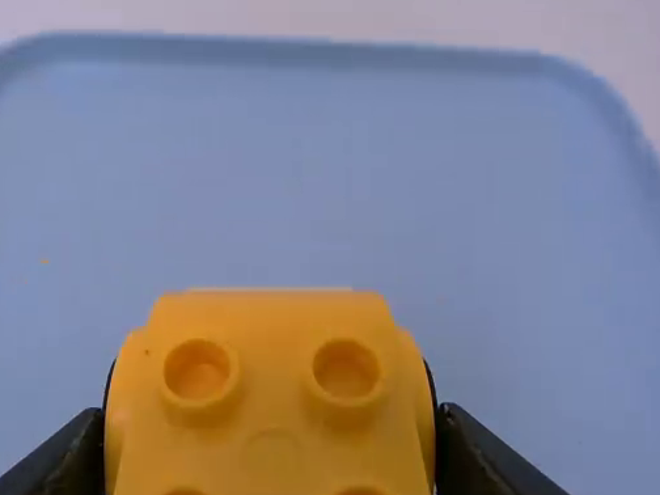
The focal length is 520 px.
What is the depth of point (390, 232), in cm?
19.0
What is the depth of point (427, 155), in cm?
21.2
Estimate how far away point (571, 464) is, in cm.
15.4
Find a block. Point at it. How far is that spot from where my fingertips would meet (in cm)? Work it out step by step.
Where the fingertips would meet: at (273, 436), depth: about 9.5 cm
Block: at (271, 453), depth: about 7.5 cm
Forward = object depth - fingertip depth = 7.5 - 9.5 = -2.0 cm
Right of the fingertips: about 0.0 cm
Down from the fingertips: about -0.5 cm
Straight-line distance = sqrt(forward^2 + right^2 + down^2) = sqrt((-2.0)^2 + 0.0^2 + (-0.5)^2) = 2.1 cm
